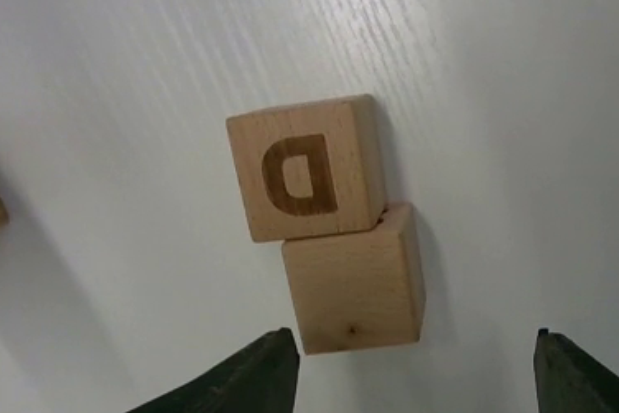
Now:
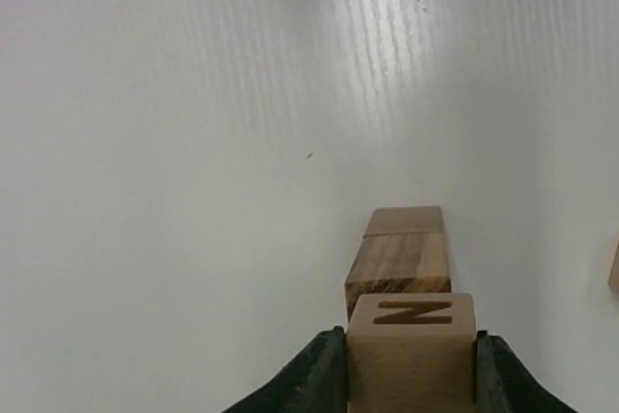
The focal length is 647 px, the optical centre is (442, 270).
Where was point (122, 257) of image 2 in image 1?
out of view
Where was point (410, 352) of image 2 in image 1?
moved
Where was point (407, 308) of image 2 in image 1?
moved
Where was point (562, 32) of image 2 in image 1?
out of view
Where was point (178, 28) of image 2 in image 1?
out of view
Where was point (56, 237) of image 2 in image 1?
out of view
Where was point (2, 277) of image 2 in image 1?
out of view
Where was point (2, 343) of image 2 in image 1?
out of view
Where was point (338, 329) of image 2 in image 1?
on the gripper
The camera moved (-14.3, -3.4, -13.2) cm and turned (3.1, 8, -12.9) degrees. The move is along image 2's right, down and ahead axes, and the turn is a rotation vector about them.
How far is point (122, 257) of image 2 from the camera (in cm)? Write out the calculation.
Match in image 1: out of view, so can't triangulate
Depth ≈ 29.4 cm
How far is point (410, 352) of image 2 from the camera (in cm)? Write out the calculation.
Match in image 1: it moved, so can't triangulate
Depth ≈ 14.4 cm
